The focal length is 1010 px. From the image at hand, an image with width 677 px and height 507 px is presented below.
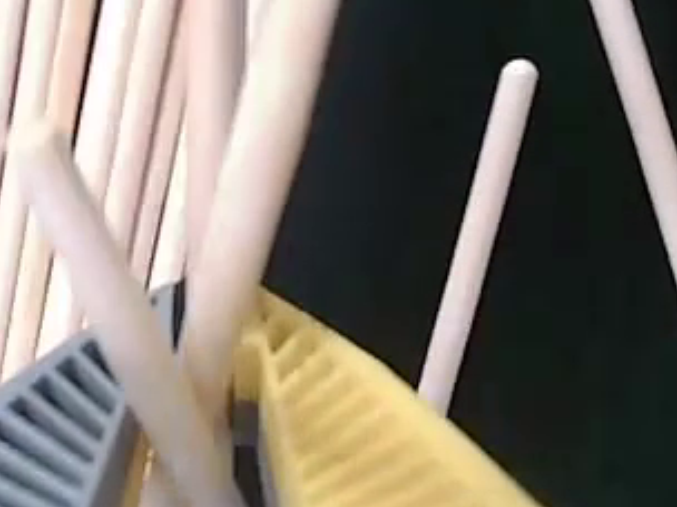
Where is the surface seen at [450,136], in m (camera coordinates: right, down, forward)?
(0.019, -0.020, 0.174)

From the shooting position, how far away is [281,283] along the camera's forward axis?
181mm

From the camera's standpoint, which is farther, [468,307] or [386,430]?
[468,307]

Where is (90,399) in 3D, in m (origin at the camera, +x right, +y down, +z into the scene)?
(-0.027, 0.016, 0.112)

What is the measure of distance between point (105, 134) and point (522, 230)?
0.246ft

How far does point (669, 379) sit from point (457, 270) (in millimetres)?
40

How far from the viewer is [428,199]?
0.18 meters

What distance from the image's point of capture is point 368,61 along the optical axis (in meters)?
0.17

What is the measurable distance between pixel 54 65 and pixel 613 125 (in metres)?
0.10

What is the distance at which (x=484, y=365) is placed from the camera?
183mm

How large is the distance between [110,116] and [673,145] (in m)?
0.10

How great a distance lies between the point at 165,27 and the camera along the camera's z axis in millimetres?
173

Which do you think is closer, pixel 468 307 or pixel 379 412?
pixel 379 412

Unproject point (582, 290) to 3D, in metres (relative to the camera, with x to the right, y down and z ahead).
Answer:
(0.041, 0.006, 0.179)

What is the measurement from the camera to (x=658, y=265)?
17.8 centimetres

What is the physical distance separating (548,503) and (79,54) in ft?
0.38

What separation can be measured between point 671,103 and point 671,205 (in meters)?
0.02

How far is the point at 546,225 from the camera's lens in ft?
0.58

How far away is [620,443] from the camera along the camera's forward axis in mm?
185

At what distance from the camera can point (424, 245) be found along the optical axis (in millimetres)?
178
